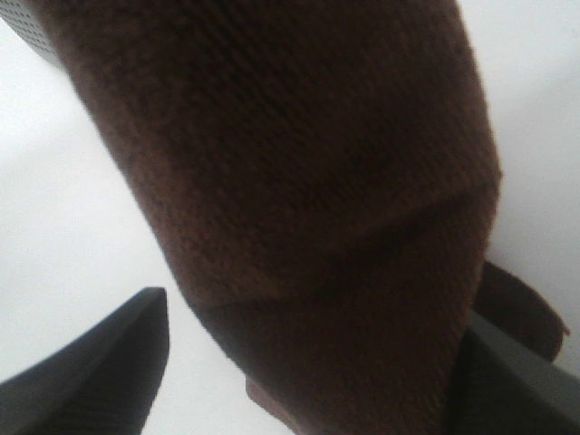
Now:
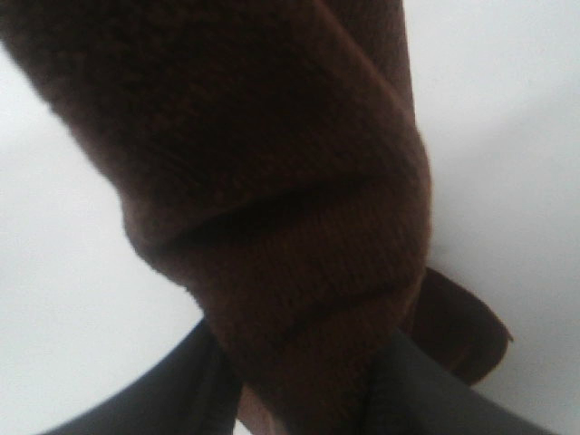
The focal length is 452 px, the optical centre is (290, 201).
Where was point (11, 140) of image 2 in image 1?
[25, 121]
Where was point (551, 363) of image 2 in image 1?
out of view
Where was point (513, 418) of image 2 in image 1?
on the gripper
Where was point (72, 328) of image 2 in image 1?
[88, 321]
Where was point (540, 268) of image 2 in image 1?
out of view
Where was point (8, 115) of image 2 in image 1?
[22, 95]
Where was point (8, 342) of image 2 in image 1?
[23, 336]
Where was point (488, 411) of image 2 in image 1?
on the gripper
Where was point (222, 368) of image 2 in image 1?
on the gripper
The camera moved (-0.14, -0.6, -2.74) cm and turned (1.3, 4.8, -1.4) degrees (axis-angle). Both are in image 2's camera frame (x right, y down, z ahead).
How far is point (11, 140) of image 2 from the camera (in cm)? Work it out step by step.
Same point in image 1: (25, 121)
Lens distortion: small
With the camera's turn undone = (25, 121) rotated by (-1.3, -4.8, 1.4) degrees = (-25, 120)
Shift in x = -25 − 11 = -36 px
Pixels from centre = -25 − 290 = -315 px
Depth = (focal length × move right − pixels from centre × move ahead) / shift = (452 × (-0.14) − (-315) × (-2.74)) / (-36) = (-63.28 − 863.1) / (-36) = -926.38 / (-36) = 25.7 cm
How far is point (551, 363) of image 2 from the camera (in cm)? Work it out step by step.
Same point in image 1: out of view, so can't triangulate
Depth ≈ 17.1 cm
